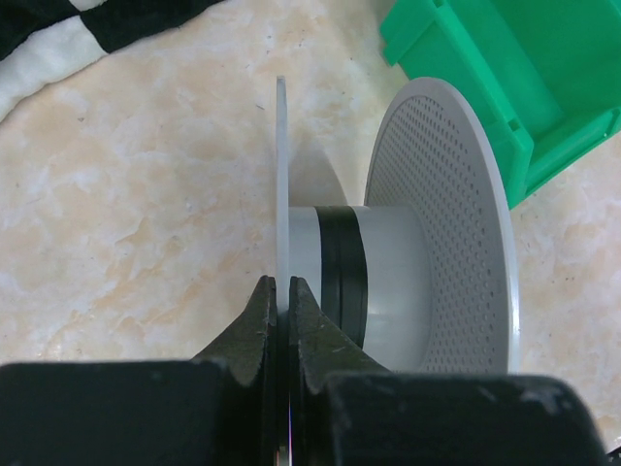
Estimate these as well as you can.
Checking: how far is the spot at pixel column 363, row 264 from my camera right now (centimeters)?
Approximately 18.2 cm.
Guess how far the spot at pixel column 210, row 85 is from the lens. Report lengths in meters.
The spot at pixel column 210, row 85 sits about 0.309 m away.
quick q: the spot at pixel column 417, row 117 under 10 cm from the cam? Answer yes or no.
No.
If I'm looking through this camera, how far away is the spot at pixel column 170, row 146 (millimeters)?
Estimated at 301 mm.
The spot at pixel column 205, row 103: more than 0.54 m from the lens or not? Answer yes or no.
No.
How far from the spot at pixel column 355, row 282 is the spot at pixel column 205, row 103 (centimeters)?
19.9 cm or so.
